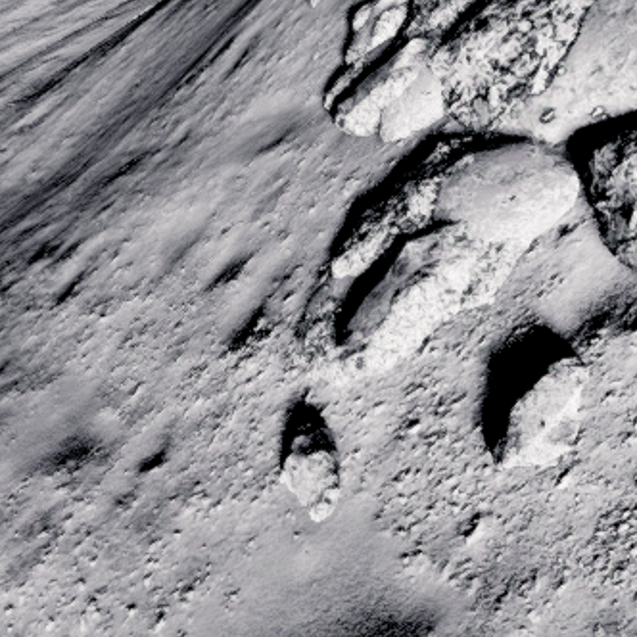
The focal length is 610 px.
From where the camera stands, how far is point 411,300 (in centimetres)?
411

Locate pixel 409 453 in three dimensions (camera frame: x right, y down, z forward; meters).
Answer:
(0.60, 0.88, 3.86)

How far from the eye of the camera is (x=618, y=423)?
306cm

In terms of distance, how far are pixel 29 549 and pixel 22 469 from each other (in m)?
1.08

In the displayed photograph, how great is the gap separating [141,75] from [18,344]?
903 cm

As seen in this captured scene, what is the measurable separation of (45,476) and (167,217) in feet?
11.4

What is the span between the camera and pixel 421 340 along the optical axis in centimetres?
422

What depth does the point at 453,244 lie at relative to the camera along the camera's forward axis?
4221 millimetres

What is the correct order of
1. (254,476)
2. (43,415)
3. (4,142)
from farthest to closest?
(4,142)
(43,415)
(254,476)

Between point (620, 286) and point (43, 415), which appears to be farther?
point (43, 415)

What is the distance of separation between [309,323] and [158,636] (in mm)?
2541

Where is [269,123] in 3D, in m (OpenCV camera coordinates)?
(-0.52, -2.33, 8.06)

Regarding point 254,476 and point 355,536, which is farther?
point 254,476

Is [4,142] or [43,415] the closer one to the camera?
[43,415]

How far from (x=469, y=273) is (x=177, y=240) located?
14.6ft

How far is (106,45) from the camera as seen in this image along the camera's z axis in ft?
74.3

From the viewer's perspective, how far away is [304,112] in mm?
7589

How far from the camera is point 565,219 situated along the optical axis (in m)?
3.97

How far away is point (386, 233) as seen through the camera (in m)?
4.81

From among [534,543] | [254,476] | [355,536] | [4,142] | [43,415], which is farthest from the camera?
[4,142]

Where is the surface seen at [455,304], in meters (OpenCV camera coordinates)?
(0.96, -0.09, 4.15)

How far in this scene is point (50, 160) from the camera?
16386 mm

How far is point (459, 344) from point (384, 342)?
0.51m
